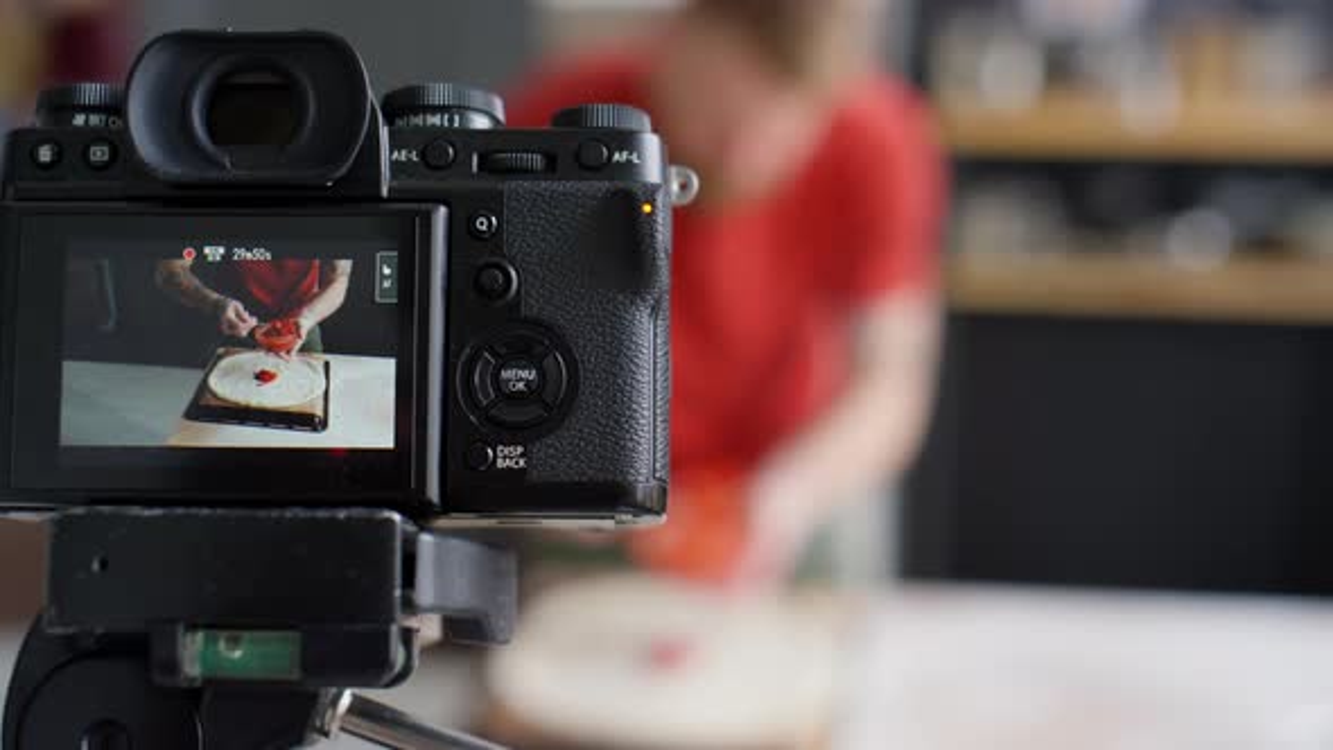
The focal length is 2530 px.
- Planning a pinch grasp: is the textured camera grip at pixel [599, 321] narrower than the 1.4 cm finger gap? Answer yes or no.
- No.
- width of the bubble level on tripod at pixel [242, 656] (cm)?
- Probably around 0.9 cm.
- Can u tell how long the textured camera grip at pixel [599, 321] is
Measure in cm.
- I make the textured camera grip at pixel [599, 321] about 5.9 cm.
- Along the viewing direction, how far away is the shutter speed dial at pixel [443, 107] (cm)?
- 49.3 cm, roughly.
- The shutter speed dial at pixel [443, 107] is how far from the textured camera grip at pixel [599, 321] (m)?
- ~0.052 m
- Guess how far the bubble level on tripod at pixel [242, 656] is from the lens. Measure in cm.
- 46.6 cm.
